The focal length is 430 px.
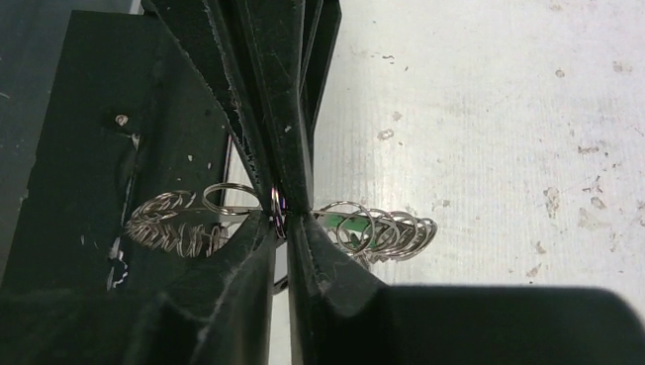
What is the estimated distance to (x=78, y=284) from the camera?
0.27 m

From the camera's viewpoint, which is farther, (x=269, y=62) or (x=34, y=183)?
(x=34, y=183)

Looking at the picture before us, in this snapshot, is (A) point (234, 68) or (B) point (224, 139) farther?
(B) point (224, 139)

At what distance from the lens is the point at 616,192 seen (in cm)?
31.6

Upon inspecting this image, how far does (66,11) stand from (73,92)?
7.2cm

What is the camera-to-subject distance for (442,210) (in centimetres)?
30.1

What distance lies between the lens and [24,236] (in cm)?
27.1

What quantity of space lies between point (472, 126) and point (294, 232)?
0.770 feet

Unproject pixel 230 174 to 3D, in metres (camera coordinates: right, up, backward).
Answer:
(-0.064, 0.006, -0.296)

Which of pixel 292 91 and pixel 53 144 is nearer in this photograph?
pixel 292 91

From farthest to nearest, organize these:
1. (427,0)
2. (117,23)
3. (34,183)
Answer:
(427,0), (117,23), (34,183)

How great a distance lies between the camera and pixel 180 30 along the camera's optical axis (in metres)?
0.10

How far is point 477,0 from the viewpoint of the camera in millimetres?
345

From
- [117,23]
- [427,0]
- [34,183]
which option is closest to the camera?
[34,183]

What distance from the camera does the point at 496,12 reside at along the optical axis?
1.128 ft

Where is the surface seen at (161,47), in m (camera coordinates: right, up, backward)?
(-0.121, 0.101, -0.311)

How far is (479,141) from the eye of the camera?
0.32 metres

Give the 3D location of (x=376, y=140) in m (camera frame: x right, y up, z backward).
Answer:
(0.038, 0.030, -0.309)

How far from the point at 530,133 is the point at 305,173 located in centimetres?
25.0

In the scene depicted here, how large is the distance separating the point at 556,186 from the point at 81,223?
0.33 m

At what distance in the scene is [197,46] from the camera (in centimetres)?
10.8

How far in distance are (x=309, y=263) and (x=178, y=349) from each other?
0.176 ft

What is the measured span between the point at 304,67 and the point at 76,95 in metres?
0.25
